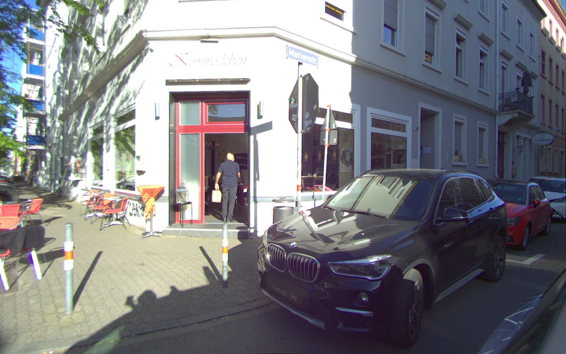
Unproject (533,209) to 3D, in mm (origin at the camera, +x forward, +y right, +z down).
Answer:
(6322, 5488, 742)

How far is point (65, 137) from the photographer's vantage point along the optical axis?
1665 cm

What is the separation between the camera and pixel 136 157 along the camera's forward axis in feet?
24.0

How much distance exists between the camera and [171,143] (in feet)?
22.9

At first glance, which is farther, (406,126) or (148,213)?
(406,126)

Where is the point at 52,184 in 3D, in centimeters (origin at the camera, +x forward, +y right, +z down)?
(2052, -1587, 72)

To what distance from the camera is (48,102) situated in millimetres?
23321

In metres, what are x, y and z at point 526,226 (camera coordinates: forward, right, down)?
(6.02, 5.09, 1.05)

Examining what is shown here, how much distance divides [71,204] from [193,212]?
342 inches

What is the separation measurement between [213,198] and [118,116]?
4679mm

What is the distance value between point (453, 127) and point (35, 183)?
36888 mm

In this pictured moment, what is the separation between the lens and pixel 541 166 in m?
20.2

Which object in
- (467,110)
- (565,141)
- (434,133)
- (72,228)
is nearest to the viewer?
(72,228)

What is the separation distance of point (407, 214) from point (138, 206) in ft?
20.3

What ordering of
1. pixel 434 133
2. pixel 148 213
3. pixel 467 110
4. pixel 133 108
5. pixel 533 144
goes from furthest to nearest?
pixel 533 144, pixel 467 110, pixel 434 133, pixel 133 108, pixel 148 213

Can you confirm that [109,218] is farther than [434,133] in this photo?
No

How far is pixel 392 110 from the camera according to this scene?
9.54 meters

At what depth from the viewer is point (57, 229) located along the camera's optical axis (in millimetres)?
7293

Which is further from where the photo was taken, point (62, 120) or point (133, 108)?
point (62, 120)

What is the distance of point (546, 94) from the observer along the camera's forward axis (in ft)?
70.0

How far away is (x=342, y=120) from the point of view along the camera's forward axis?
8971 millimetres

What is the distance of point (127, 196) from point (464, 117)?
1367cm

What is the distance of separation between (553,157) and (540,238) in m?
21.7
